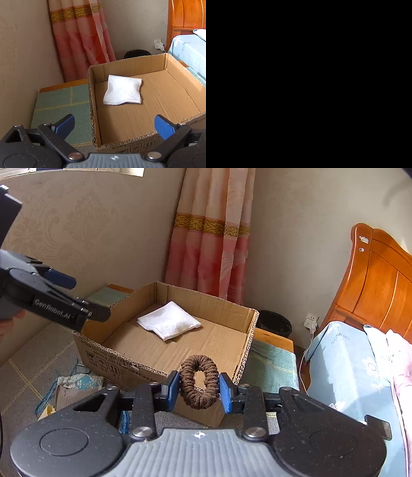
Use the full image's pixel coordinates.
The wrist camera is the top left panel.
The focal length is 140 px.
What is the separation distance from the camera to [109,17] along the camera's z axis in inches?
41.03

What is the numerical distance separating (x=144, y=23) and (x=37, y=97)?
1081mm

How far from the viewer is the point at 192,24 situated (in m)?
0.94

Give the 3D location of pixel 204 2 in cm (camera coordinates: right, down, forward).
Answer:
(94.4, -79.0, 82.9)

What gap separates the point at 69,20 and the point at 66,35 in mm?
84

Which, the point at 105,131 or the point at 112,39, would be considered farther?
the point at 112,39

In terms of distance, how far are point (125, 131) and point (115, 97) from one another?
9.6 cm

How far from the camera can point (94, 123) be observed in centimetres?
21.5

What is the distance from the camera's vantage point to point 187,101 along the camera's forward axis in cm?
28.9

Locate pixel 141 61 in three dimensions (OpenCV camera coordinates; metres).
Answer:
(0.114, -0.066, 0.388)

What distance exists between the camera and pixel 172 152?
60 millimetres

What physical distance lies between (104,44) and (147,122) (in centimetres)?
64.8

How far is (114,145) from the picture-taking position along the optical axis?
0.18 metres

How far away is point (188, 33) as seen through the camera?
3.224 ft

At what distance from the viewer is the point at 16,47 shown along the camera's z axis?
1.062 ft

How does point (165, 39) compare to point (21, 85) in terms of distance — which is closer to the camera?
point (21, 85)

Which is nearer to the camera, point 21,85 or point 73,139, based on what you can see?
point 73,139
